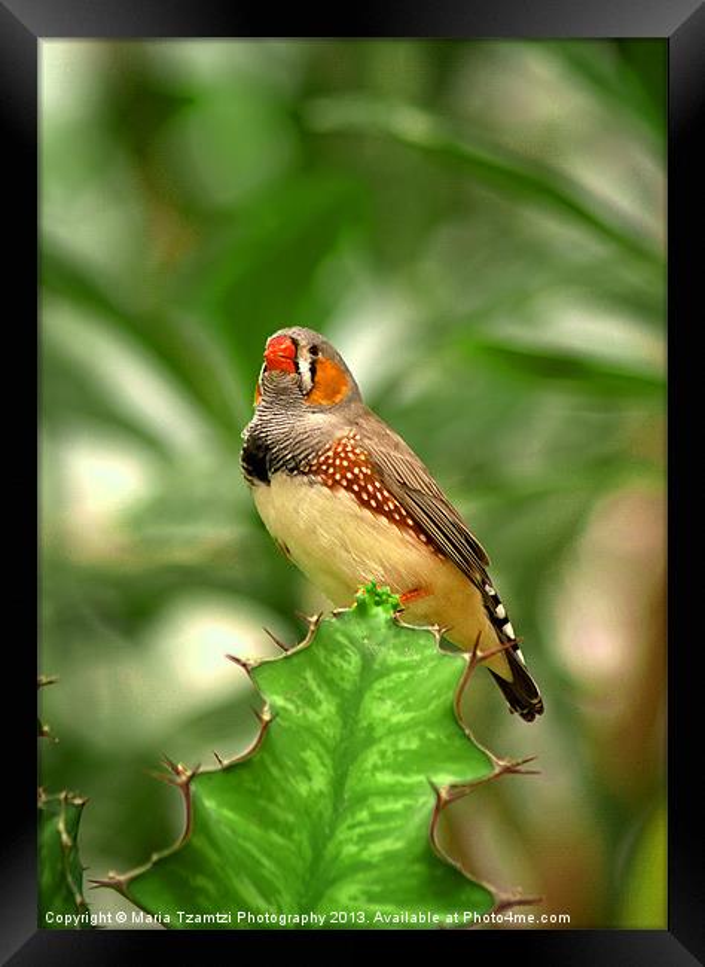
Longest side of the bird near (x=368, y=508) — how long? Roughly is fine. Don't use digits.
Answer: four inches
